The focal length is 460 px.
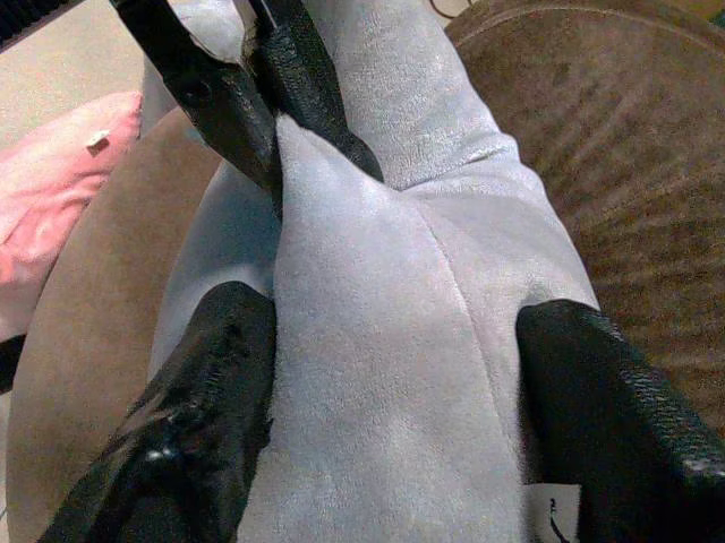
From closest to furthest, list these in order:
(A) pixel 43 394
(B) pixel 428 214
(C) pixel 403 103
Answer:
(B) pixel 428 214, (C) pixel 403 103, (A) pixel 43 394

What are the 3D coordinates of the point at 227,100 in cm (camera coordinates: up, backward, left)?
(3.1, -8.5, 2.5)

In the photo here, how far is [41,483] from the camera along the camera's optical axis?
1.194ft

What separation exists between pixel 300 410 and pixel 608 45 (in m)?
0.551

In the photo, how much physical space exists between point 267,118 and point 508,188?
81mm

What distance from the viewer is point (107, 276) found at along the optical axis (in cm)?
42.2

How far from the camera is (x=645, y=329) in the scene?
0.451 meters

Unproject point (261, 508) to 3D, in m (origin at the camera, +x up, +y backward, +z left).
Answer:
(-0.038, -0.072, 0.016)

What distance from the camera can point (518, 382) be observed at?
0.083m

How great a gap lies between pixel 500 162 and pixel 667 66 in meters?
0.452

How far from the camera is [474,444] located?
0.246 ft

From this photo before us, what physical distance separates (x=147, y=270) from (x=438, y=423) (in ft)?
1.364

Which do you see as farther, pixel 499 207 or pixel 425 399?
pixel 499 207

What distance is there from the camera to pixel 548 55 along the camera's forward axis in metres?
0.502

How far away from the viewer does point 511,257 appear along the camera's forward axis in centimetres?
9.9

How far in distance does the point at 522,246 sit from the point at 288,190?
0.057 m

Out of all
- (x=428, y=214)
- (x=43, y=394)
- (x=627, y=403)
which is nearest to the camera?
(x=627, y=403)

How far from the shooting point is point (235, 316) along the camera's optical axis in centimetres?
7.3

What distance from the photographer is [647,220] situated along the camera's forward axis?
485 millimetres

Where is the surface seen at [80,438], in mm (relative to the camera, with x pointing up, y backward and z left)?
(-142, -376, 232)

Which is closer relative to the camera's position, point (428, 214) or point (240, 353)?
point (240, 353)

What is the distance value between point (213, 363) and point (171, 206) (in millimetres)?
437

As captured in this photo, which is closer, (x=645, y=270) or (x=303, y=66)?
(x=303, y=66)
